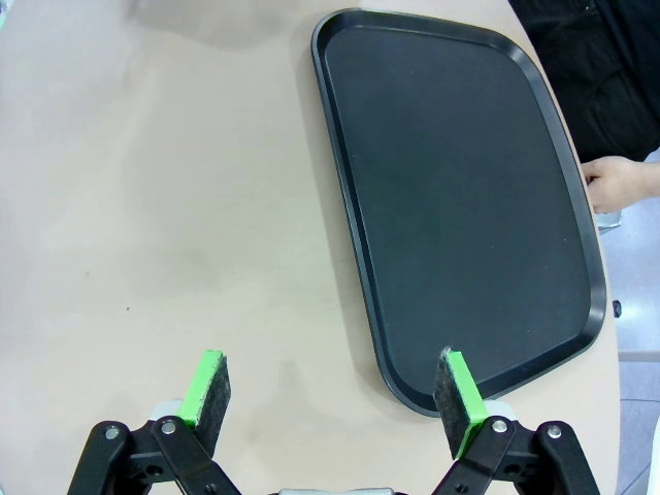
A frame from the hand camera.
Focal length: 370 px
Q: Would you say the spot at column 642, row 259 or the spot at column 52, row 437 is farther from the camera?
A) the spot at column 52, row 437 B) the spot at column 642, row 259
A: B)
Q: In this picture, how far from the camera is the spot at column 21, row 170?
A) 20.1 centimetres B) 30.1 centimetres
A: A)
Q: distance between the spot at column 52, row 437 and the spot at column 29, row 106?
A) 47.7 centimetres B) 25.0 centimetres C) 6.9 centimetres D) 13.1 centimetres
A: B)
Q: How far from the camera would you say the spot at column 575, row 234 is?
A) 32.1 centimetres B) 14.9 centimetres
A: A)
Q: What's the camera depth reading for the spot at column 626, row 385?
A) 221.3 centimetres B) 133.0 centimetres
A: B)
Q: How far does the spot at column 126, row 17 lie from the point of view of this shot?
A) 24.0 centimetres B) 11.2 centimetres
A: A)
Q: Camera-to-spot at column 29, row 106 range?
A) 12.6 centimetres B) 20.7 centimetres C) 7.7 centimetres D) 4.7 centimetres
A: B)
